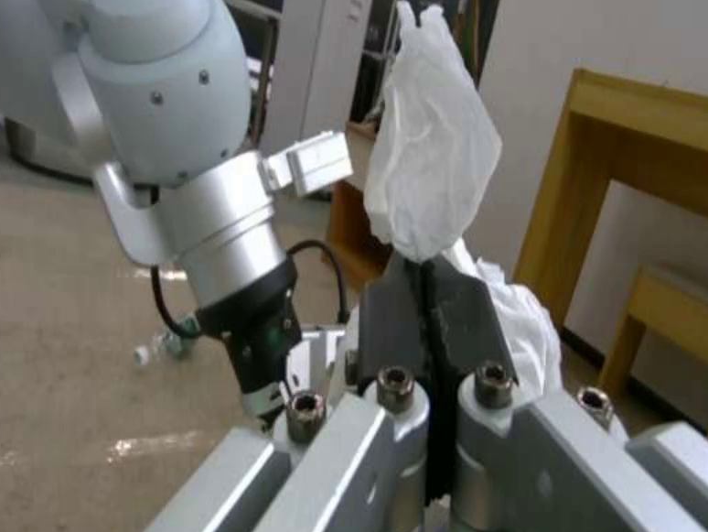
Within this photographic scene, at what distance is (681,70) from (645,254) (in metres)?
0.527

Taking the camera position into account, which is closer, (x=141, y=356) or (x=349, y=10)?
(x=141, y=356)

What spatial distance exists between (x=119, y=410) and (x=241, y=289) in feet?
2.503

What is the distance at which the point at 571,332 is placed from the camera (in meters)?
1.933

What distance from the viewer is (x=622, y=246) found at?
1.785 m

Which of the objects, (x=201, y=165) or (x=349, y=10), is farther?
(x=349, y=10)

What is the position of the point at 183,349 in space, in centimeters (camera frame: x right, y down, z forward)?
(-41.0, 15.1, 108.6)

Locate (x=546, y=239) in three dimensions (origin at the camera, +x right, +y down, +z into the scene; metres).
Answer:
(0.714, -0.074, 1.605)

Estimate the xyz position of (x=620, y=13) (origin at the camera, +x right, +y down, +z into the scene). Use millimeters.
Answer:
(1110, -789, 1783)

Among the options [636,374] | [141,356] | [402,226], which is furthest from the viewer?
[636,374]

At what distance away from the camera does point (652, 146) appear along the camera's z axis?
152.0 cm

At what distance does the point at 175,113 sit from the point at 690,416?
186.8 centimetres

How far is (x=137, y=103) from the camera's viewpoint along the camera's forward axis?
246mm

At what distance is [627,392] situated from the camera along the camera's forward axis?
1.652 meters

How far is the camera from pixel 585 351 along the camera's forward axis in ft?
6.075

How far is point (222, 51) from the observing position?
259mm

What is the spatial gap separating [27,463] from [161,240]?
0.683 m

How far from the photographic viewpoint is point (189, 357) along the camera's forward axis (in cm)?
107.8

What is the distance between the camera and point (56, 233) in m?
1.433

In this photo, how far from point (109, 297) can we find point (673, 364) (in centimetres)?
187.6

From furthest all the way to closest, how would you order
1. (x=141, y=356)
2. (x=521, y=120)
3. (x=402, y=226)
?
(x=521, y=120) > (x=141, y=356) > (x=402, y=226)

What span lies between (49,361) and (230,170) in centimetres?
91.5
